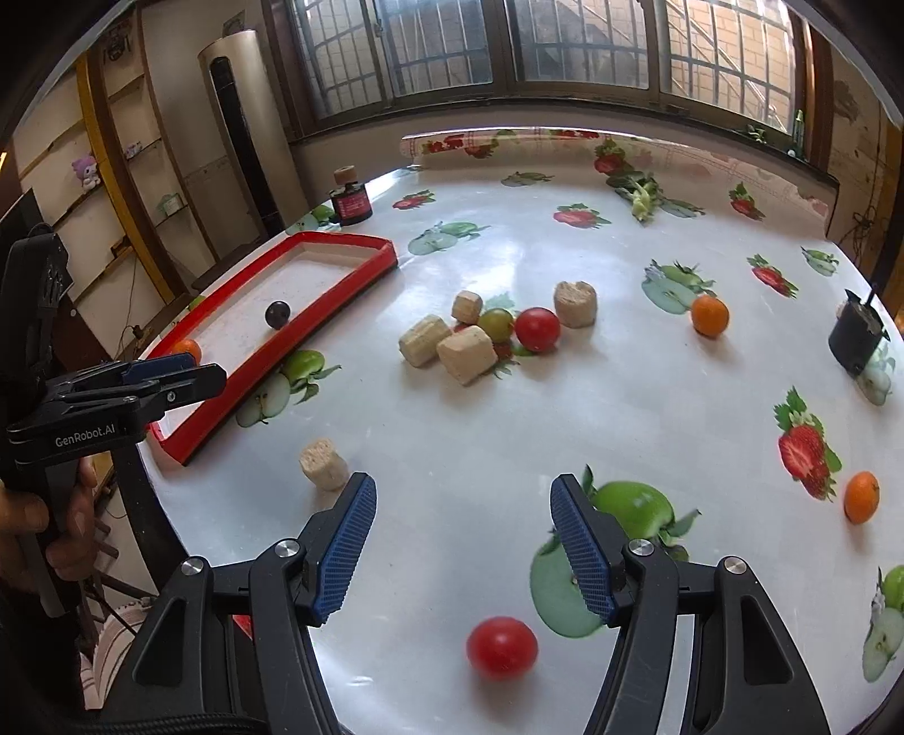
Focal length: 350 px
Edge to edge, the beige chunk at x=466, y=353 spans 35 mm.
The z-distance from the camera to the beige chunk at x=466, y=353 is 221 mm.
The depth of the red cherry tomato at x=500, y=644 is 109 mm.
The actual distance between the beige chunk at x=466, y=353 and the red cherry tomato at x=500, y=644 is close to 167 mm.
